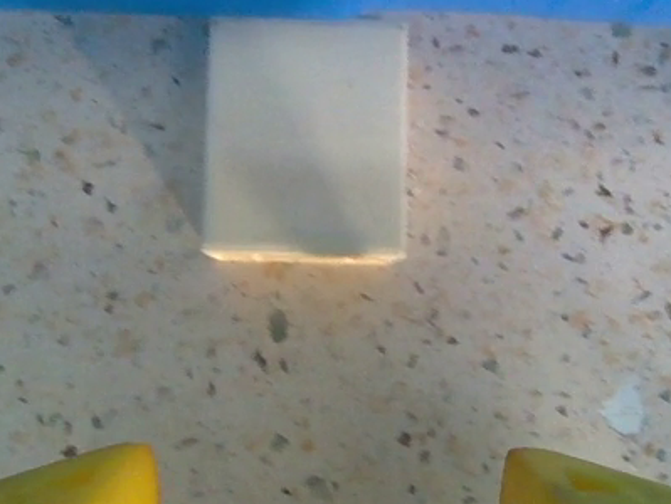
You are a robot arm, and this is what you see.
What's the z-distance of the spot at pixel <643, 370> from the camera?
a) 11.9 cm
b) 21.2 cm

a

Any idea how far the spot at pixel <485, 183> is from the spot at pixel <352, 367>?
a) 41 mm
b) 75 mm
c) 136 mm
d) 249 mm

a

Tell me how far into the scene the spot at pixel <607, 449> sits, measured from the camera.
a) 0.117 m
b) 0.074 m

a

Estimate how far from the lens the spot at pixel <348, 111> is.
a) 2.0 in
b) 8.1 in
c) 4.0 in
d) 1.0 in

c

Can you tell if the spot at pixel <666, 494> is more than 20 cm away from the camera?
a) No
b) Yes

a

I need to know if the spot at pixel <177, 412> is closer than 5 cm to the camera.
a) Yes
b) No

b

